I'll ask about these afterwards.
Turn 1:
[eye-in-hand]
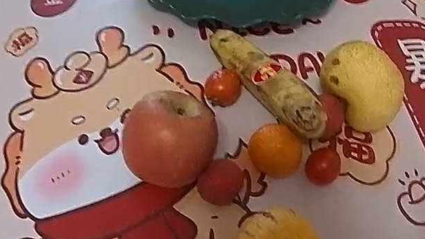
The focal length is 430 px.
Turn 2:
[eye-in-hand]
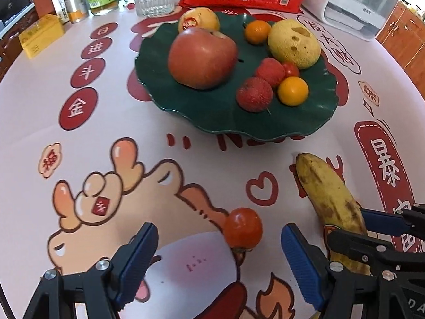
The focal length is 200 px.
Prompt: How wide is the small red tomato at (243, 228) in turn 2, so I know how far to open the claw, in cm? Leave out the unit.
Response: 2.8

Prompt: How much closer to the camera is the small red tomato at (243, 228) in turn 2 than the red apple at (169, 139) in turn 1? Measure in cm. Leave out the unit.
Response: 14.6

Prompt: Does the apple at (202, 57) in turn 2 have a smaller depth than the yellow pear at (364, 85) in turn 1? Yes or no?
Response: Yes.

